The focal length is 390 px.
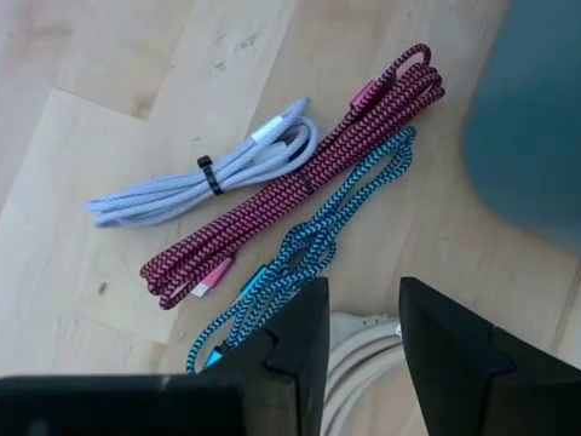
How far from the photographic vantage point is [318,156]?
187 mm

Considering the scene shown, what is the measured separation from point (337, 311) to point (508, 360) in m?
0.142

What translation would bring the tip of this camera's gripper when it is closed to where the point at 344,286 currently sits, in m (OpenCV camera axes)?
(0.007, 0.015, 0.090)

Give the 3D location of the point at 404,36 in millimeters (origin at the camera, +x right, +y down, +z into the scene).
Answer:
(60, -95, 200)

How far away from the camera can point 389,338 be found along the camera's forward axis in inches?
7.21

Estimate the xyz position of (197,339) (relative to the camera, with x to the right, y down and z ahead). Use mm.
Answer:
(-44, 59, 194)

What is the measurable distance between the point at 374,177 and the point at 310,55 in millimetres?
71

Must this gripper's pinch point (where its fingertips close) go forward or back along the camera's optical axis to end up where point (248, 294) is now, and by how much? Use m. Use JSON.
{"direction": "forward", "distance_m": 0.082}

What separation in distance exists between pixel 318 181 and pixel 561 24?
110mm

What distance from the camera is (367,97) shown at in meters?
0.183

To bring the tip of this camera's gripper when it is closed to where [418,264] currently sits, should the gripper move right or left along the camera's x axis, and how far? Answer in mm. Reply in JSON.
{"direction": "right", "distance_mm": 46}

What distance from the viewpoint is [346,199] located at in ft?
0.645

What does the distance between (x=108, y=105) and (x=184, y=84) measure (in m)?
0.038

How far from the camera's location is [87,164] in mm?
200

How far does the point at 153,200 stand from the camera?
18.2cm

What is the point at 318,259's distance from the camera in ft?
0.635

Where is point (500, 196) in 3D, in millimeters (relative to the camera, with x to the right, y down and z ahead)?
(95, -10, 168)

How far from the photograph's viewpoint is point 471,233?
197 mm

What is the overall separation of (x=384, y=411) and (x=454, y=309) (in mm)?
142

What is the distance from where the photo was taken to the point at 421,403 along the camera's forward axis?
0.281 feet

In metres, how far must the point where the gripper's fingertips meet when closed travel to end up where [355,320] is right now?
0.092
